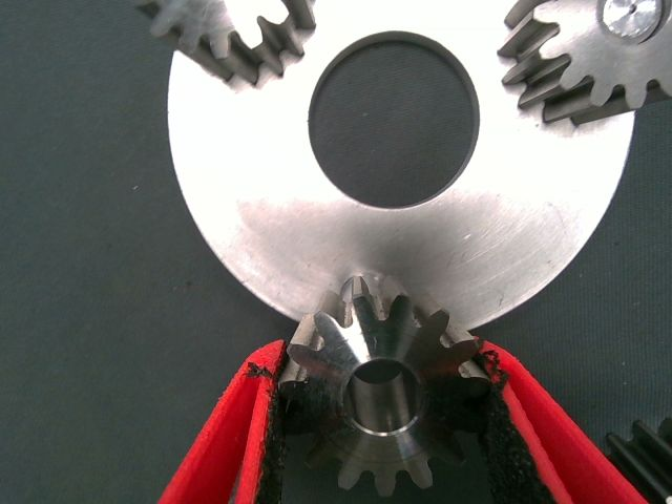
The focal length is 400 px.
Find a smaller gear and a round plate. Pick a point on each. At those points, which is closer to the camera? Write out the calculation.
Smaller gear: pixel (204, 26), depth ≈ 9.1 cm
Round plate: pixel (479, 247), depth ≈ 12.2 cm
Depths: 9.1 < 12.2
Closer: smaller gear
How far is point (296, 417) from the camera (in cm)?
8.1
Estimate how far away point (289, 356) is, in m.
0.089
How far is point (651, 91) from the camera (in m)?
0.089
